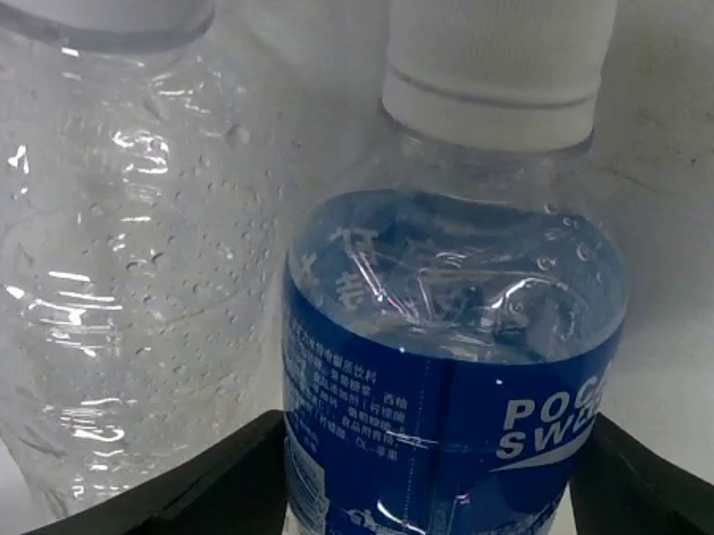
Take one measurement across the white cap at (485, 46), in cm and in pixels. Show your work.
Actual span ≈ 3.7 cm
Opposite edges: (391, 37), (603, 58)
Span in pixels = √((603 − 391)² + (58 − 37)²) = 213 px
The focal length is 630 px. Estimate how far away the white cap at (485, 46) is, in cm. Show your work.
Distance from the camera = focal length × actual span / span in pixels = 630 × 3.7 / 213 = 10.9 cm
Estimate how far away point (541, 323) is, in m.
0.100
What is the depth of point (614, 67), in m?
0.106
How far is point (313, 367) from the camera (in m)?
0.103
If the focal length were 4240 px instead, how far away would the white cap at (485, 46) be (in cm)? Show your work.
Distance from the camera = focal length × actual span / span in pixels = 4240 × 3.7 / 213 = 73.7 cm
